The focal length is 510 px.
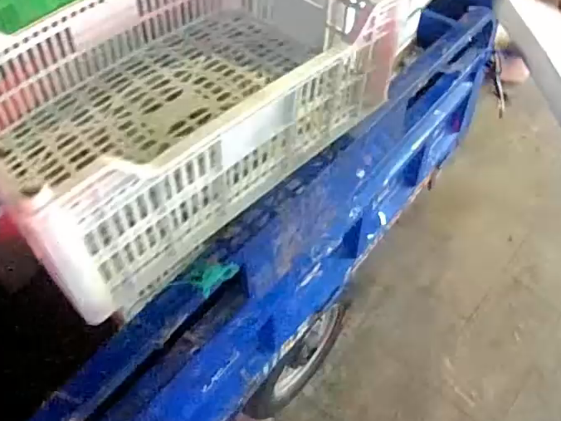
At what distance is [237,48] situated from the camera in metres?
0.818

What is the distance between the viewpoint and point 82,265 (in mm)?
469

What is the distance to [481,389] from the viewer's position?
1.641 meters

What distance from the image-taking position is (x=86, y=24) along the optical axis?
2.256 ft

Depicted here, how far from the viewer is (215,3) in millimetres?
859

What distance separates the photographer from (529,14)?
25.54 inches

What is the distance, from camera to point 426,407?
1599 mm

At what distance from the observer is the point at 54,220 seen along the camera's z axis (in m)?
0.401

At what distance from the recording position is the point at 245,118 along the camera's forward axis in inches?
20.79
